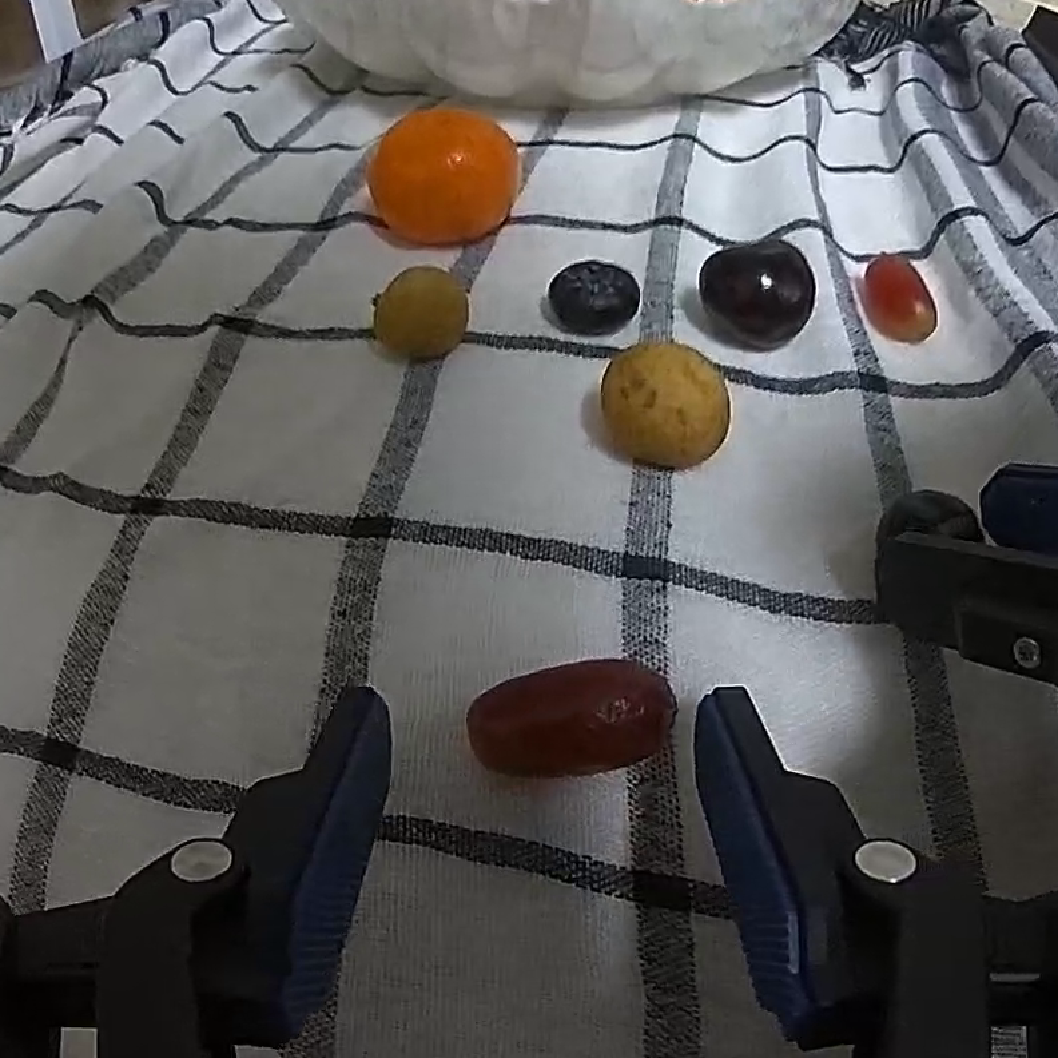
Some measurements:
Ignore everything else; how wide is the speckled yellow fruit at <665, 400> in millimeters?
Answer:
25mm
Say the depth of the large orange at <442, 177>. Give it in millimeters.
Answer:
214mm
